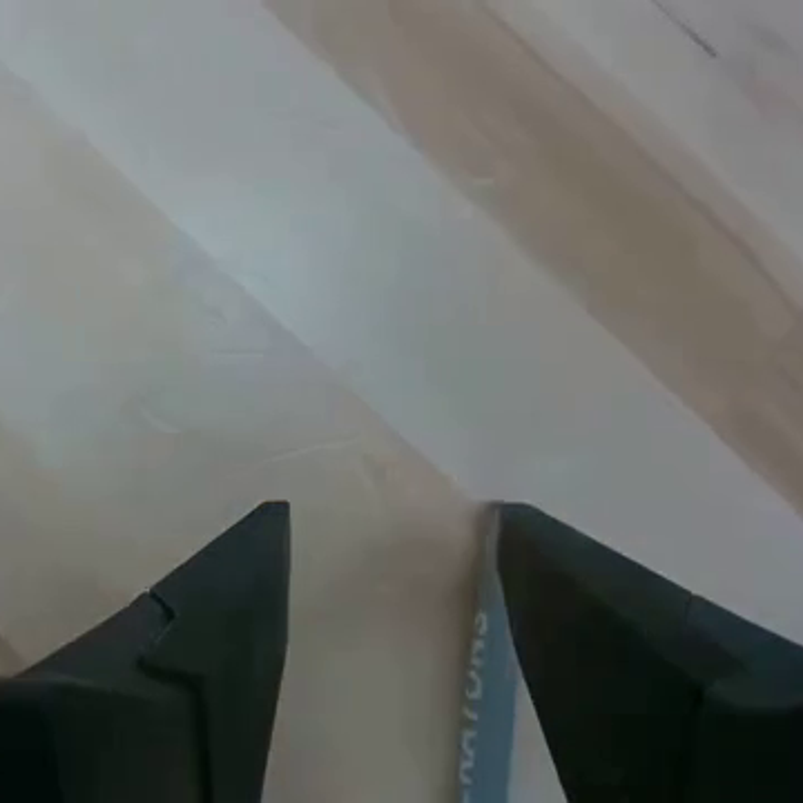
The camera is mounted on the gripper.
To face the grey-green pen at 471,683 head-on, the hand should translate 1.4 centimetres right and 3.3 centimetres down.
